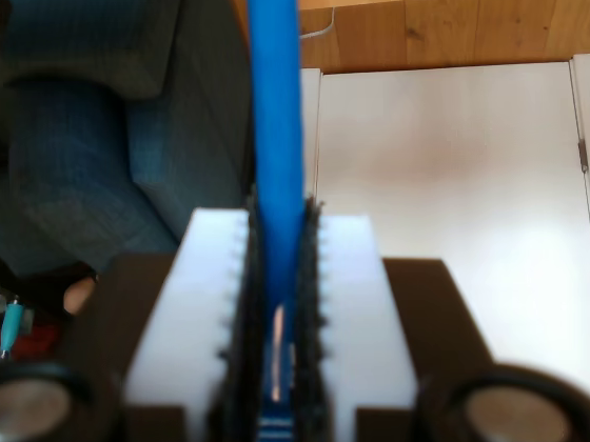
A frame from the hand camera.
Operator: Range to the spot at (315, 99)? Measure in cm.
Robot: 213.2 cm
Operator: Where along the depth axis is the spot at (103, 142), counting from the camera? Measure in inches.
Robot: 45.2 in
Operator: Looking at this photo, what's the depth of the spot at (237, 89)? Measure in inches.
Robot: 68.4 in
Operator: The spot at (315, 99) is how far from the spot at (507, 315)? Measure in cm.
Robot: 92.3 cm
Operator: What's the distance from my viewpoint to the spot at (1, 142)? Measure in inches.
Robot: 57.8 in
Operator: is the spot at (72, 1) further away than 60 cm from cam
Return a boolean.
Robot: True
